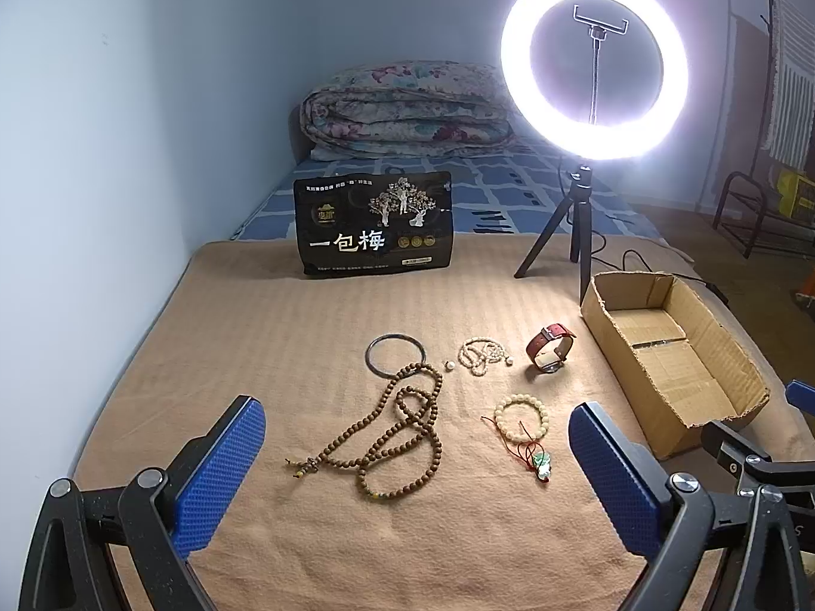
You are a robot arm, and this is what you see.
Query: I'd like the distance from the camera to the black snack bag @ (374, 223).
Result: 540 mm.
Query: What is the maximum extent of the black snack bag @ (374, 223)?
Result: 237 mm.
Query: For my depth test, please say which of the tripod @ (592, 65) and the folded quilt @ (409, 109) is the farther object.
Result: The folded quilt.
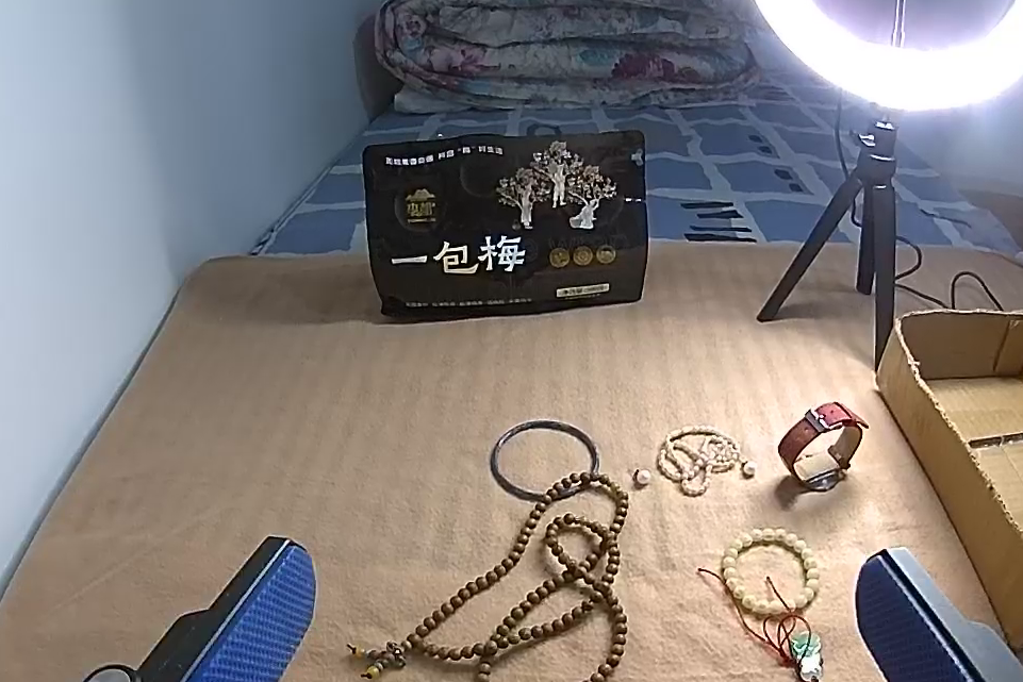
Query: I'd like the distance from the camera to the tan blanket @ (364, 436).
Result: 446 mm.
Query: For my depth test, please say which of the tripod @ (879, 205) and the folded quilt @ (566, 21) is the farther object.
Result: The folded quilt.
